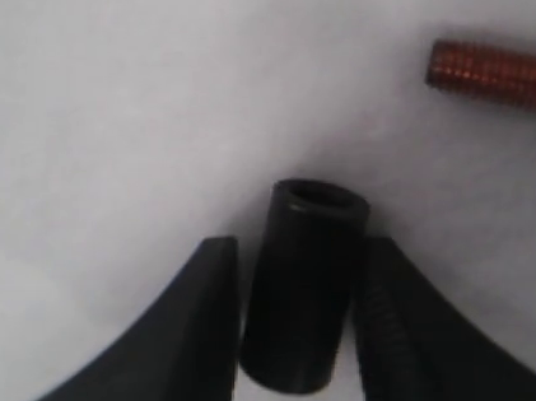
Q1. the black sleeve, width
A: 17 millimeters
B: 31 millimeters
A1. A

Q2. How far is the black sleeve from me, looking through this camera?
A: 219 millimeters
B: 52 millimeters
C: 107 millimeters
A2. C

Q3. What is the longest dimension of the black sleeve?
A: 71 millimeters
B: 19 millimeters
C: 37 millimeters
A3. C

